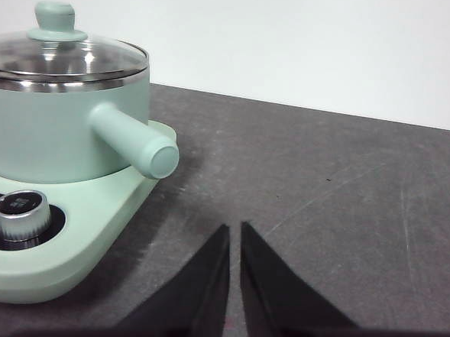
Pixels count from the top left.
- How much farther forward along the tool axis is the pot handle at (134, 142) than the fingertips? Tell me briefly.
- Around 12.3 centimeters to go.
- The pot handle at (134, 142), relative to the gripper: left side or right side? Tell me briefly.
- Left, judging by the image.
